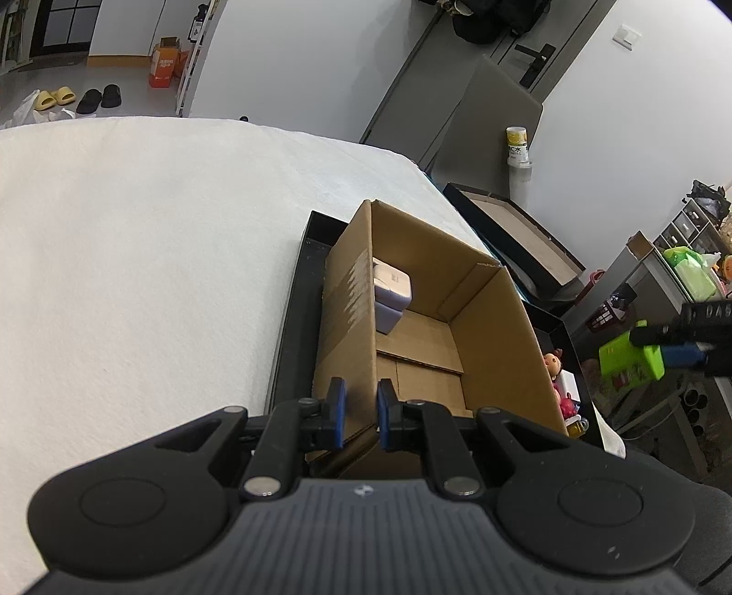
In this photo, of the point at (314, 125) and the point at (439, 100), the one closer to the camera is the point at (439, 100).
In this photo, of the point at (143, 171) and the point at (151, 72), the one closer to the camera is the point at (143, 171).
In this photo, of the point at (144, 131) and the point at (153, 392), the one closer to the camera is the point at (153, 392).
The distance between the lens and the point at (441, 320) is 14 in.
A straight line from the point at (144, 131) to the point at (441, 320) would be 19 in long.
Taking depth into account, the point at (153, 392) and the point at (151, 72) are 85 in apart.
